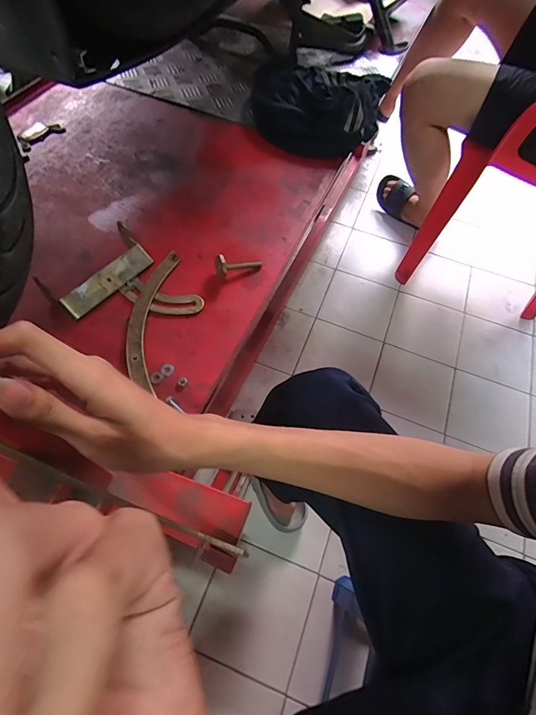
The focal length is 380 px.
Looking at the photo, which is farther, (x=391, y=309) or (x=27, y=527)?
(x=391, y=309)

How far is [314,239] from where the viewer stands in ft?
4.053

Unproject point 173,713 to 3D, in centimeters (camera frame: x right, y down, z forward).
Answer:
(-2.1, 8.1, 8.6)

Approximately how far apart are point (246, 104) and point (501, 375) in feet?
3.050

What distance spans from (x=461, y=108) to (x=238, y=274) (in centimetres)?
69.3

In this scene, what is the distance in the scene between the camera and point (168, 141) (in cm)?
66.5

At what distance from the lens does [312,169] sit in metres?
0.643

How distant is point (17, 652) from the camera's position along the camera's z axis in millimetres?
60

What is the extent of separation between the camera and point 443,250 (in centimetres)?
148.5

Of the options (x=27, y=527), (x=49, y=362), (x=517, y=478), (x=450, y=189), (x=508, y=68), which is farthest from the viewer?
(x=450, y=189)

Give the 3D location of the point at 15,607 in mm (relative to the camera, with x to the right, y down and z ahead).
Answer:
(-42, 42, 64)

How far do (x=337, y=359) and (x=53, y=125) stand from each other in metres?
0.793

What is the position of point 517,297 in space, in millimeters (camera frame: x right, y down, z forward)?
(780, -188, 1189)

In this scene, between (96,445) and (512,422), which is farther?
(512,422)

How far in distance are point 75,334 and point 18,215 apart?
0.555 ft

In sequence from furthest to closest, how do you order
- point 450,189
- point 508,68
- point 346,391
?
point 450,189
point 508,68
point 346,391

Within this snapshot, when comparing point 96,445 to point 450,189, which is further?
point 450,189

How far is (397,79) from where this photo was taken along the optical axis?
1400 millimetres

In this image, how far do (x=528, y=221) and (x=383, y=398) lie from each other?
33.62 inches

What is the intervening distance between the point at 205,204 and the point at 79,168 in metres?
0.227

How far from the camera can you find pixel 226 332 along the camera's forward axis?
466 mm

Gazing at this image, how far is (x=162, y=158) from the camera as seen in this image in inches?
25.14

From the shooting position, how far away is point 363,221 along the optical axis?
1.320 m
